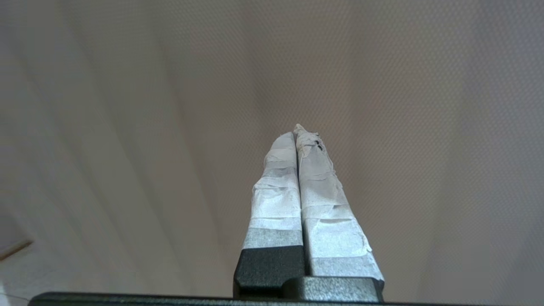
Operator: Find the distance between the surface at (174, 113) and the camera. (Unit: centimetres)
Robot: ~30.2 centimetres
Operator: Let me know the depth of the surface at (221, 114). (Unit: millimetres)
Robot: ~289 millimetres
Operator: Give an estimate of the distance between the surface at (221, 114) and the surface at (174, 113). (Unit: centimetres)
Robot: ~5.6 centimetres
